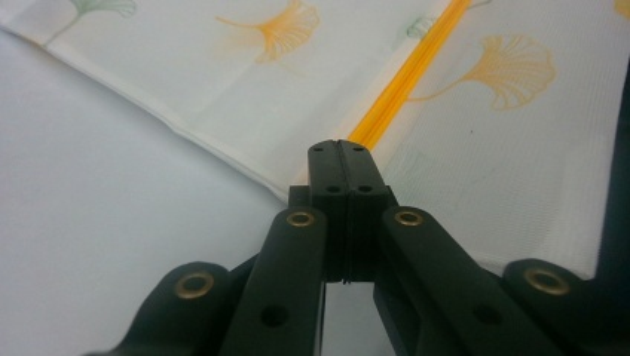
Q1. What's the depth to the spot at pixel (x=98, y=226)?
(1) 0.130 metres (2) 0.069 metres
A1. (1) 0.130 metres

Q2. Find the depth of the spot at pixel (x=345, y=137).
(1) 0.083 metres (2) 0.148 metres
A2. (2) 0.148 metres

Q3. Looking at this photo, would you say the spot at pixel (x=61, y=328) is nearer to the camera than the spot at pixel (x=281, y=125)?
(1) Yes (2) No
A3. (1) Yes

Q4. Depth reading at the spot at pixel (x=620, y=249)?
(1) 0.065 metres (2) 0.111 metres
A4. (2) 0.111 metres

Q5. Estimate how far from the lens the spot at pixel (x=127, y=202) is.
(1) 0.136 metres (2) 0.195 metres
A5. (1) 0.136 metres

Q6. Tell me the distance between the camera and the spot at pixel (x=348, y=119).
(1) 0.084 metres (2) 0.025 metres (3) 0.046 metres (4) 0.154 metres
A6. (4) 0.154 metres

